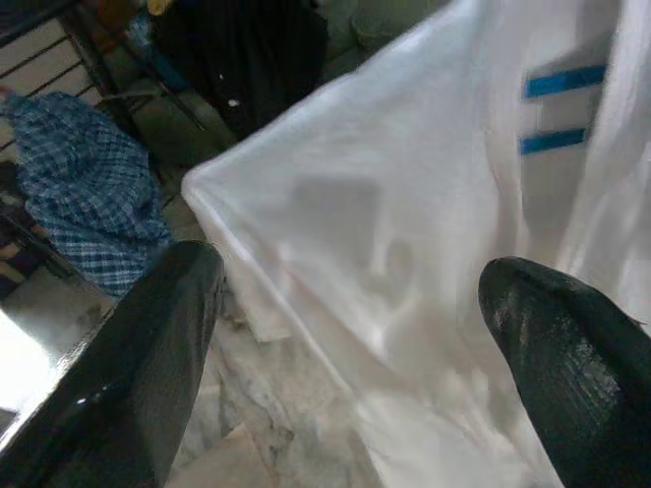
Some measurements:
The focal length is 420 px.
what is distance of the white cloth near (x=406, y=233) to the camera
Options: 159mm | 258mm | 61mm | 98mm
258mm

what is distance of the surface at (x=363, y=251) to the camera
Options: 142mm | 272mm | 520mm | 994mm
272mm

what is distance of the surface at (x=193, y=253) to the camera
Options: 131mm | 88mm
88mm

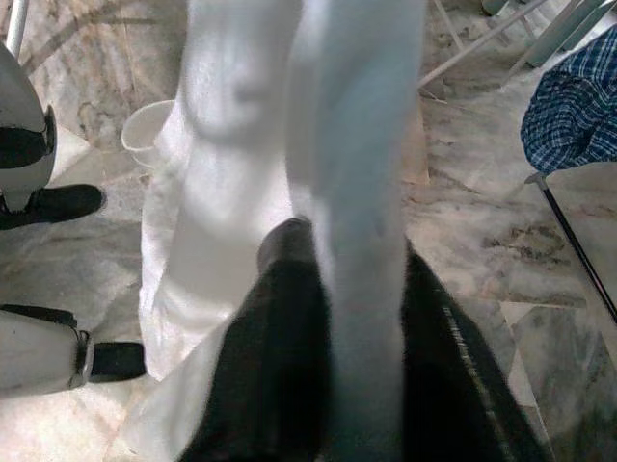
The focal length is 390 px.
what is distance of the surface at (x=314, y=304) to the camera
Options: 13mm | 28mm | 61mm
61mm

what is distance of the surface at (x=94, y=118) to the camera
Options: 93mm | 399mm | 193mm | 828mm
828mm

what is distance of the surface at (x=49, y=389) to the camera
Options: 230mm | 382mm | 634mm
382mm

